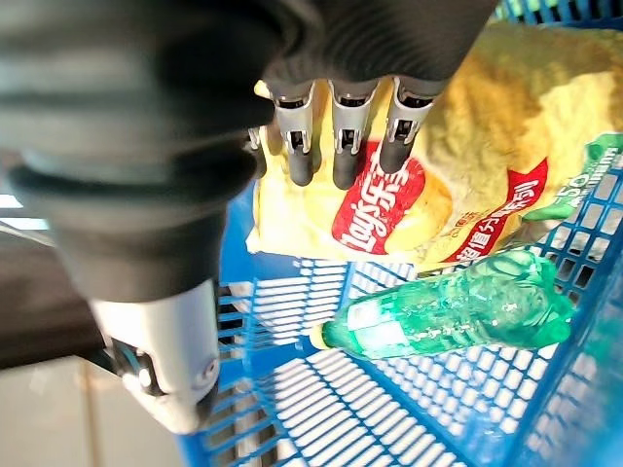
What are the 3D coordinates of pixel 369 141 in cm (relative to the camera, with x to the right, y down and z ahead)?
(3.5, -5.1, 14.8)

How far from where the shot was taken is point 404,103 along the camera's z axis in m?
0.11

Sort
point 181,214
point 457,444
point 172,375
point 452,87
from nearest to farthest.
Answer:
point 181,214, point 172,375, point 452,87, point 457,444

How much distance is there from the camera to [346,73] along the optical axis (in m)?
0.07

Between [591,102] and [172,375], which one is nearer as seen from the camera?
[172,375]

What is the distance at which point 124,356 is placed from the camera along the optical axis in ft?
0.25

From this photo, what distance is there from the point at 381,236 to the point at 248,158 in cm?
12.0

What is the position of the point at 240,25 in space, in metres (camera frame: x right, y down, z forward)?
(-0.008, -0.034, 0.047)

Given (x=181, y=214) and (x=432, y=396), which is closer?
(x=181, y=214)

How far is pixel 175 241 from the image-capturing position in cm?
6.4

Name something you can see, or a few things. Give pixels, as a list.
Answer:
- yellow snack bag (467, 147)
- green bottle (448, 307)

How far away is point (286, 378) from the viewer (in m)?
0.35

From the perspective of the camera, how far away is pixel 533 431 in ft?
0.72

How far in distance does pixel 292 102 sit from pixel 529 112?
0.11m

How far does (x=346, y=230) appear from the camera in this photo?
0.18 metres

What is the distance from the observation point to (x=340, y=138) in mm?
129

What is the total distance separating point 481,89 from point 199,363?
159mm

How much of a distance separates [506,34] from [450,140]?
0.06m
